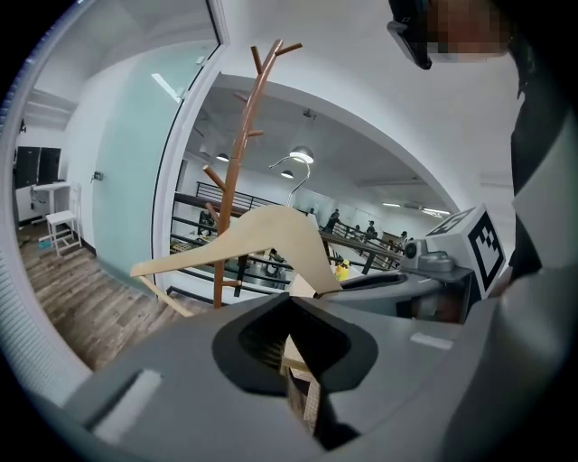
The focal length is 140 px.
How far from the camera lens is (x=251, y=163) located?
6.102 m

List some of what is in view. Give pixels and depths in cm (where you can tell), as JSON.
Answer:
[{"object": "reddish-brown branching coat rack", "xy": [237, 162], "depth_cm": 35.9}, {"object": "hanger", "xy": [261, 230]}]

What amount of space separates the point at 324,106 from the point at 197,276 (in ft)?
7.092

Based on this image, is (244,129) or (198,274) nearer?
(244,129)

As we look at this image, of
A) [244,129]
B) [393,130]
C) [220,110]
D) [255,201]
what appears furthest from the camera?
[255,201]

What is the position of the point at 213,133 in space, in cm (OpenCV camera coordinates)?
(-239.7, -306.4, 343.6)

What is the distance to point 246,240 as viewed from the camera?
0.431 ft

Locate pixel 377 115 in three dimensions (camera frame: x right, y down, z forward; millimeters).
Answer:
(934, -1214, 1042)

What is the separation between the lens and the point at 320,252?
0.128 metres

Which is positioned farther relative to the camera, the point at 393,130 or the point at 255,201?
the point at 255,201

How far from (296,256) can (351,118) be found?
1.605m

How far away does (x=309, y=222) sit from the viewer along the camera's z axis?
0.134 meters

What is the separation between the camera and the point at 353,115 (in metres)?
1.011

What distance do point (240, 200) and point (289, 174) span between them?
2.974 meters

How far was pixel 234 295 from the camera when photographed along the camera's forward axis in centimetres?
135.1

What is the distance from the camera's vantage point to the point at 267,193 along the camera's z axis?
6.936m

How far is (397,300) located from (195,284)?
5.599ft

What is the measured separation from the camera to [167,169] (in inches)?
29.92
